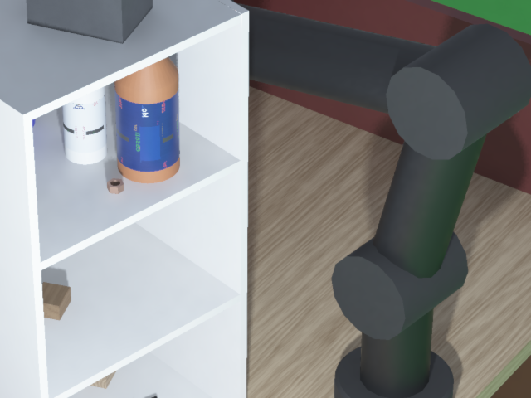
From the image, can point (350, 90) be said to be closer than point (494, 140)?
Yes

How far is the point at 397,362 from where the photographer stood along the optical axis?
8.604ft

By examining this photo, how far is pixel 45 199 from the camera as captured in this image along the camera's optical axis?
2387mm

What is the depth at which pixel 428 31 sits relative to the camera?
118.84 inches

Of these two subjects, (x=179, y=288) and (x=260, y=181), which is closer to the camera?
(x=179, y=288)

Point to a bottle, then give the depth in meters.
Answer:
(148, 123), 2.367 meters

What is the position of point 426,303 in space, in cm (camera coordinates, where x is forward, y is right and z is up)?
(256.3, 18.2, -11.9)

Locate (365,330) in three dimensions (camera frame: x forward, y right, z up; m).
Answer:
(2.593, 0.114, -0.150)

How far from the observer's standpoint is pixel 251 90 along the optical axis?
3.255 metres

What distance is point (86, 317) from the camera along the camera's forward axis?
2520 millimetres

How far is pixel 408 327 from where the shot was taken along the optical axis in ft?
8.512

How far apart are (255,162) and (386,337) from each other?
0.594 meters

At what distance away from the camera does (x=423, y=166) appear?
7.979 ft

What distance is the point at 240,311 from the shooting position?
101.17 inches

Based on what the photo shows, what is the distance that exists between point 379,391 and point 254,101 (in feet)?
2.295

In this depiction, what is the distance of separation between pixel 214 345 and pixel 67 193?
33.7 centimetres

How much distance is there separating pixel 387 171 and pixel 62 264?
2.119ft

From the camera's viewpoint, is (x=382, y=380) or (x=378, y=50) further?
(x=382, y=380)
